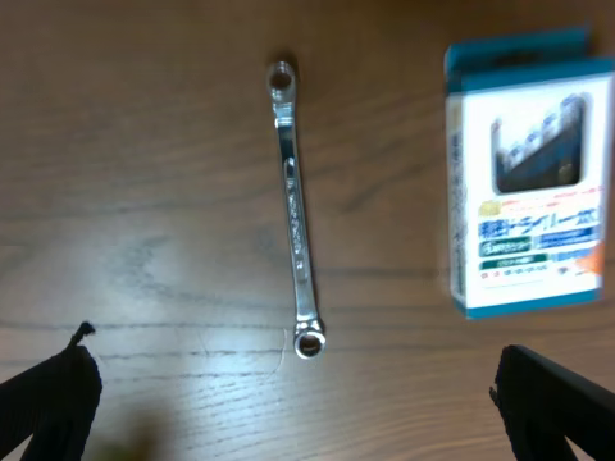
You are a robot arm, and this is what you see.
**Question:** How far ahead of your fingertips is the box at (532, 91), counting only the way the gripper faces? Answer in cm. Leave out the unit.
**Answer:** 14.2

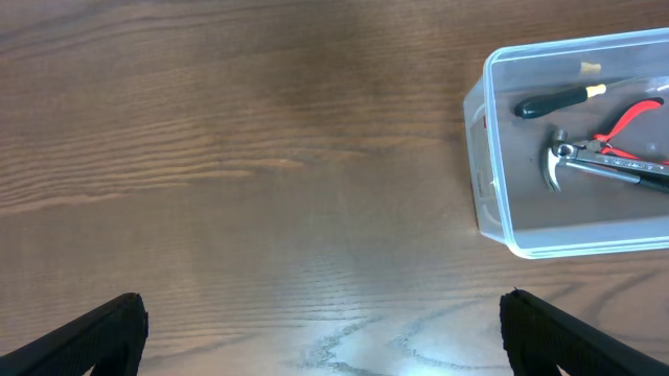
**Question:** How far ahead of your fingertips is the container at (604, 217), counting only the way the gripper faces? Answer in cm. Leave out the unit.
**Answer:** 25.7

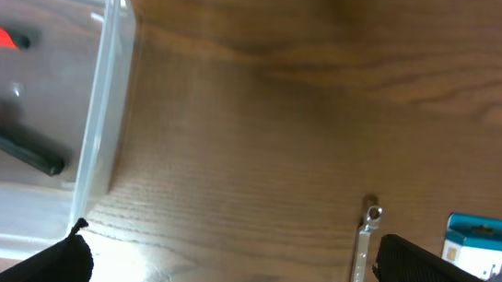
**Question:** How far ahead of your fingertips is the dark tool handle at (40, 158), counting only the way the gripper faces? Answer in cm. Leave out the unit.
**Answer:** 13.8

